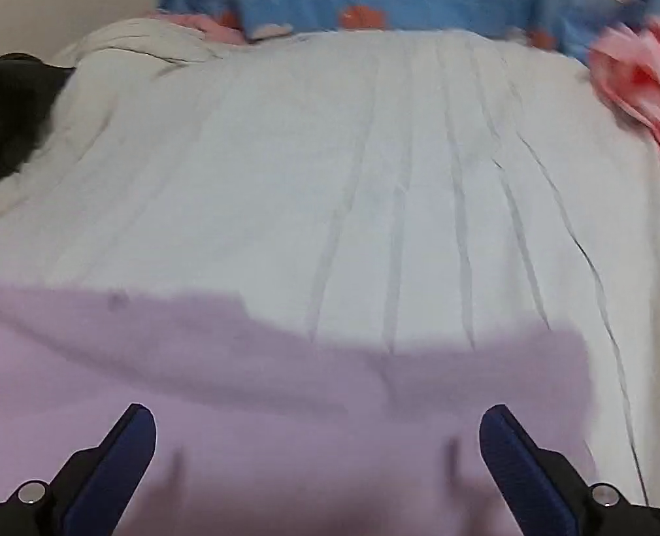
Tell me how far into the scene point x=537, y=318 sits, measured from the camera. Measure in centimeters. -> 25.7 centimeters.
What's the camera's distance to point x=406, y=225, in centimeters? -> 34.6 centimeters.
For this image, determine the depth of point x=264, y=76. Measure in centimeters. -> 60.6 centimeters.
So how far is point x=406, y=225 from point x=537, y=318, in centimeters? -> 13.9 centimeters.
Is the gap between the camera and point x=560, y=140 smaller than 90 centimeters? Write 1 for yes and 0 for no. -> 1
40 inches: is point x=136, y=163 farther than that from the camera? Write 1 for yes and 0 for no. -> 0
